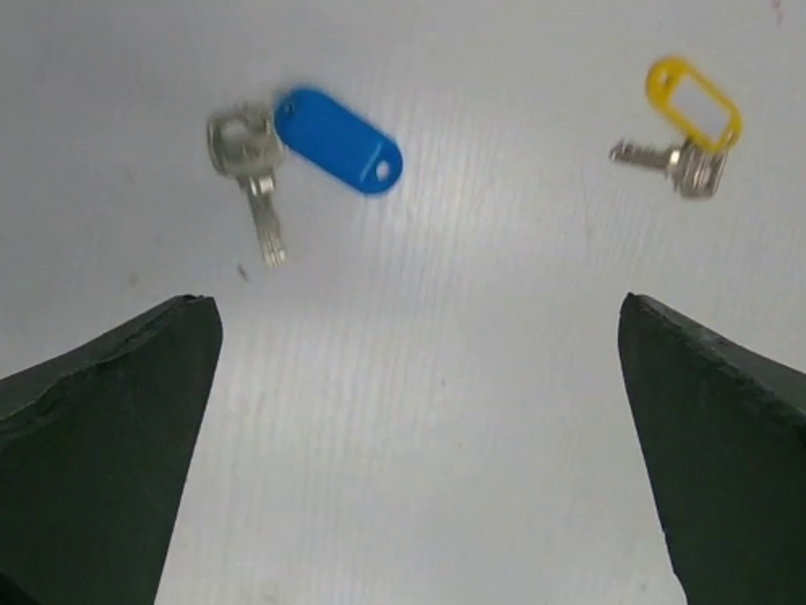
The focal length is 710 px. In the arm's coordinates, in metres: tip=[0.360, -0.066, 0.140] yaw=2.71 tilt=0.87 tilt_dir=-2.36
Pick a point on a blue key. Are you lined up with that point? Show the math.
Blue key: at (328, 135)
Spot straight below the gripper: (304, 251)
Offset right in the picture ≈ 0.007 m
Offset up in the picture ≈ 0.040 m
Picture right, in the arm's axes = (cos(yaw), sin(yaw)) = (cos(2.71), sin(2.71)) = (-0.908, 0.418)
Picture up, in the arm's axes = (-sin(yaw), cos(yaw)) = (-0.418, -0.908)
Move = offset right × picture right + offset up × picture up = 0.007 × (-0.908, 0.418) + 0.040 × (-0.418, -0.908) = (-0.023, -0.033) m
Target = tip + move = (0.360, -0.066) + (-0.023, -0.033) = (0.337, -0.099) m
Distance to move = √((-0.023)² + (-0.033)²) = 0.040 m
Lined up (within 0.02 m)? 0.040 ≥ 0.02, so no
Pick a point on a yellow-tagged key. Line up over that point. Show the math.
Yellow-tagged key: at (686, 98)
Spot straight below the gripper: (304, 251)
Offset right in the picture ≈ 0.155 m
Offset up in the picture ≈ 0.057 m
Picture right, in the arm's axes = (cos(yaw), sin(yaw)) = (cos(2.71), sin(2.71)) = (-0.908, 0.418)
Picture up, in the arm's axes = (-sin(yaw), cos(yaw)) = (-0.418, -0.908)
Move = offset right × picture right + offset up × picture up = 0.155 × (-0.908, 0.418) + 0.057 × (-0.418, -0.908) = (-0.165, 0.013) m
Target = tip + move = (0.360, -0.066) + (-0.165, 0.013) = (0.195, -0.053) m
Distance to move = √((-0.165)² + 0.013²) = 0.166 m
Lined up before the move (within 0.02 m)? 0.166 ≥ 0.02, so no
